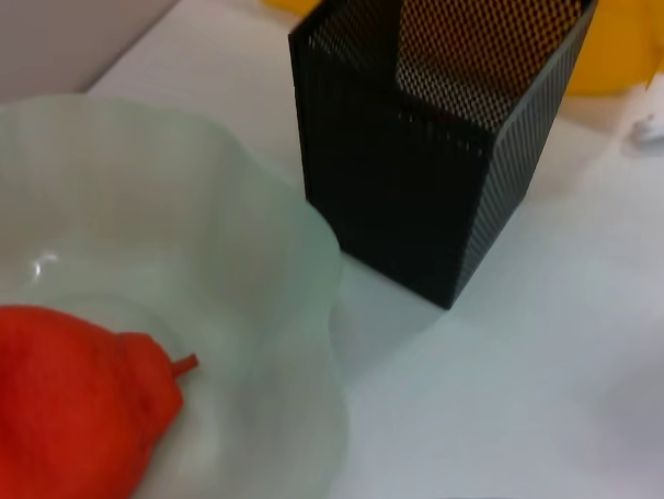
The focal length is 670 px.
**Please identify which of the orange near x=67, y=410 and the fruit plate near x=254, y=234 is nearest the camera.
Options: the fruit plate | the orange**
the orange

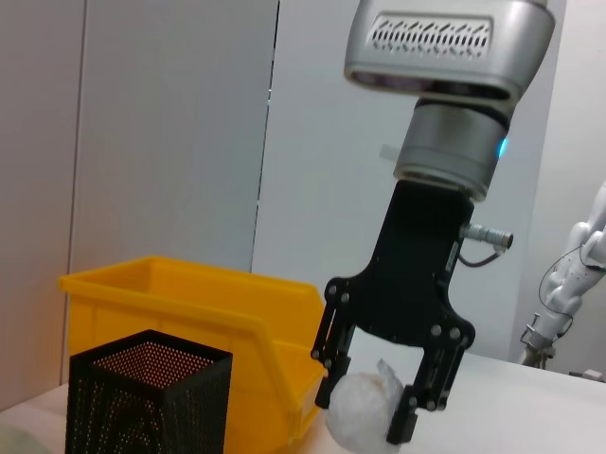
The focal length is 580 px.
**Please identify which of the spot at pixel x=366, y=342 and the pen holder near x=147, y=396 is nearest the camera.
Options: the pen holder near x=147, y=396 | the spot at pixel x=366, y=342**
the pen holder near x=147, y=396

